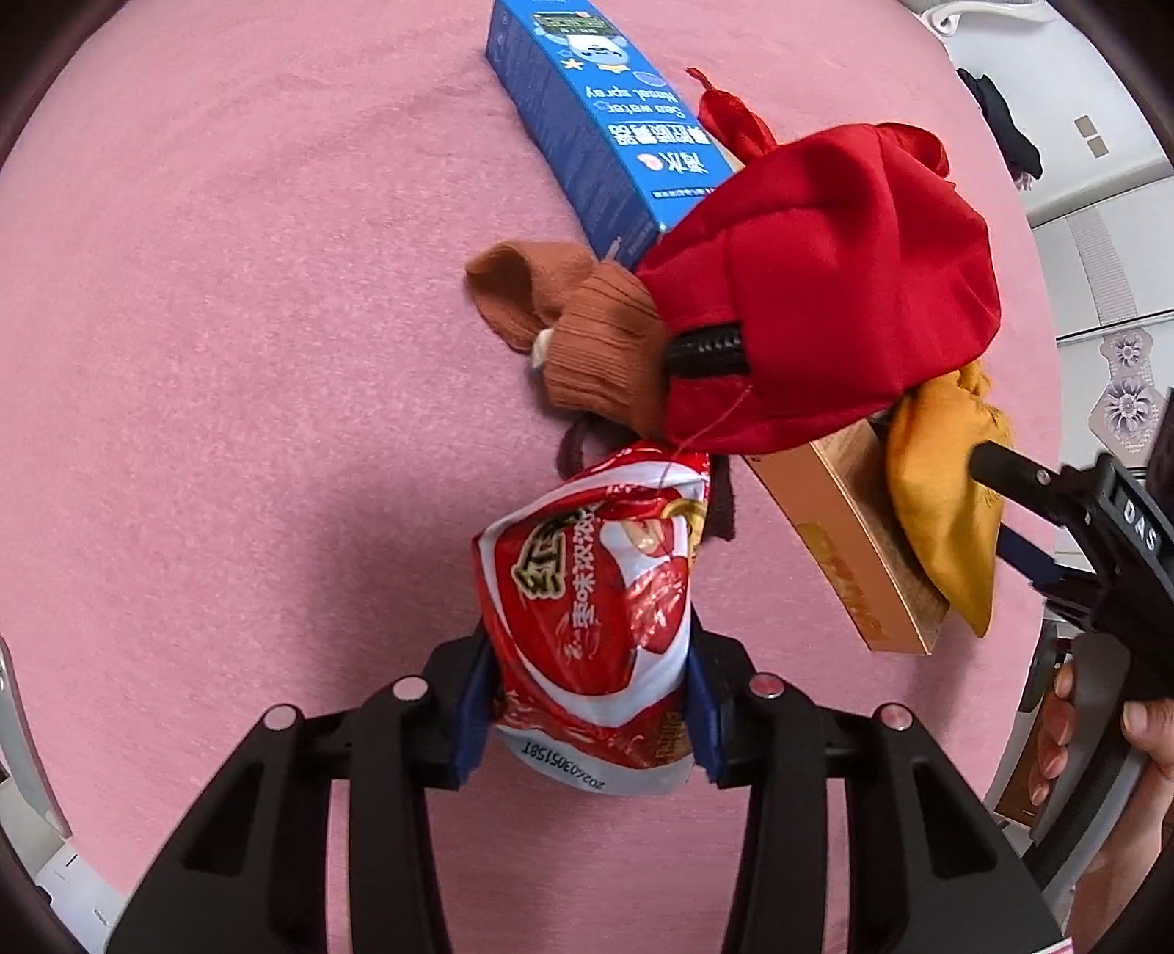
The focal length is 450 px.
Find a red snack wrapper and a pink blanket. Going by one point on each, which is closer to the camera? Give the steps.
Red snack wrapper: at (585, 574), depth ≈ 8.3 cm
Pink blanket: at (266, 422), depth ≈ 12.6 cm
Depths: 8.3 < 12.6
Closer to the camera: red snack wrapper
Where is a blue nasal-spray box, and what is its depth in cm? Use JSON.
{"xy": [629, 153], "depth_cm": 12.1}
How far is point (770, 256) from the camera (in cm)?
7.1
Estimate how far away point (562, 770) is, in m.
0.093
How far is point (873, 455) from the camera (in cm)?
14.9
